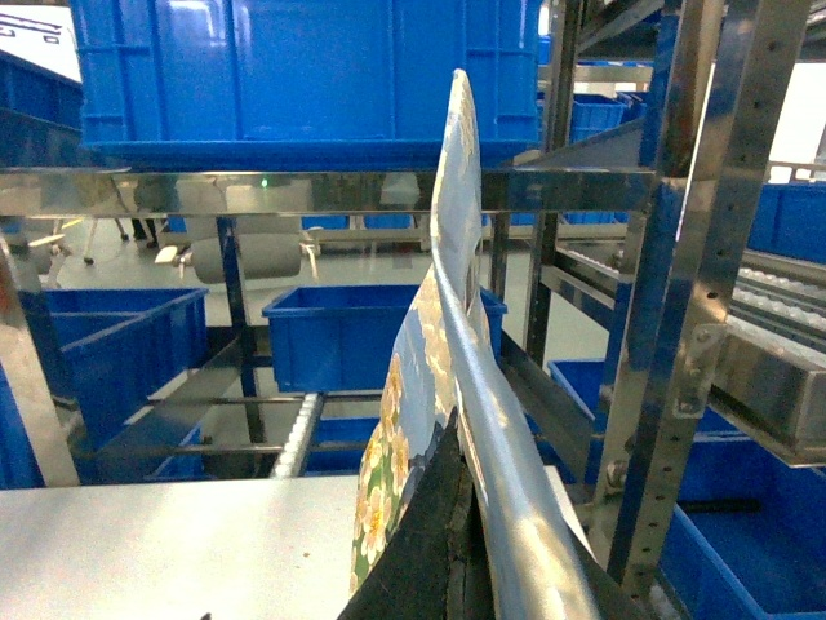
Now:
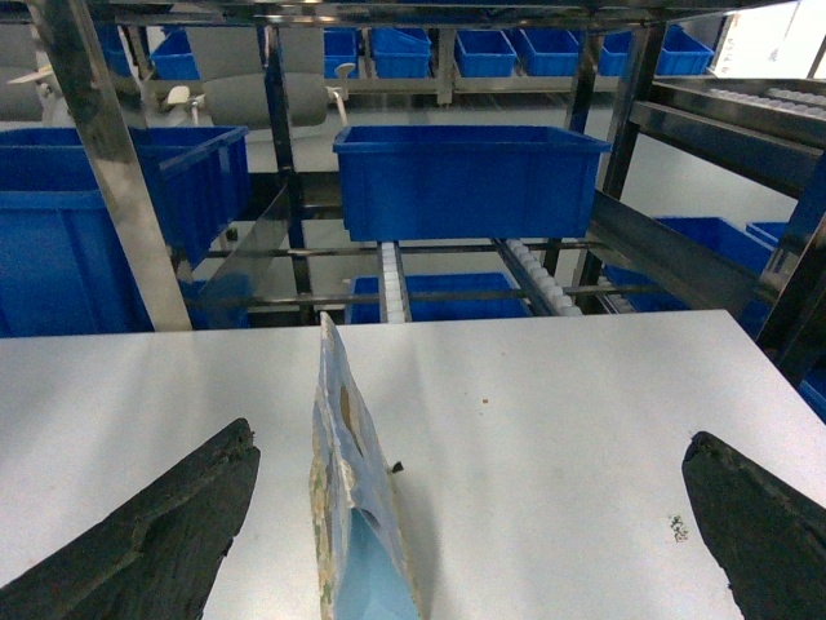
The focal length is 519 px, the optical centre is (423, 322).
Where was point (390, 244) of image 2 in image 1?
[313, 395]
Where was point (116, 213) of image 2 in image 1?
[17, 390]
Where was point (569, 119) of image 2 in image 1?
[490, 279]
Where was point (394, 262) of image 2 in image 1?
[308, 414]
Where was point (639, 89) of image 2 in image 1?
[545, 256]
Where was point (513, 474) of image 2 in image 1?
out of view
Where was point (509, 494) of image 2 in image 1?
out of view
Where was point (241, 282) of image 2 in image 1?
[167, 431]
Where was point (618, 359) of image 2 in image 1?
hidden
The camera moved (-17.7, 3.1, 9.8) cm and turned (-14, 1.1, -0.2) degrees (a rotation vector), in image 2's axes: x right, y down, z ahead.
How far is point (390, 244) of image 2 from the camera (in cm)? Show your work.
Match in image 1: (313, 395)
Lens distortion: small
Without the rotation = (313, 395) rotated by (14, -1.1, 0.2) degrees = (303, 267)
Shift in x = 303 - 390 = -87 px
Pixels from centre = 303 - 423 = -120 px
Depth = (focal length · move right - pixels from centre · move ahead) / shift = (519 · (-17.7) - (-120) · 9.8) / (-87) = (-9186.3 - (-1176)) / (-87) = -8010.3 / (-87) = 92.1 cm
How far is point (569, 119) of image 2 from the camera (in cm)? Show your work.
Match in image 1: (490, 279)
Lens distortion: small
Without the rotation = (490, 279) rotated by (14, -1.1, 0.2) degrees = (483, 146)
Shift in x = 483 - 569 = -86 px
Pixels from centre = 483 - 423 = 60 px
Depth = (focal length · move right - pixels from centre · move ahead) / shift = (519 · (-17.7) - 60 · 9.8) / (-86) = (-9186.3 - 588) / (-86) = -9774.3 / (-86) = 113.7 cm
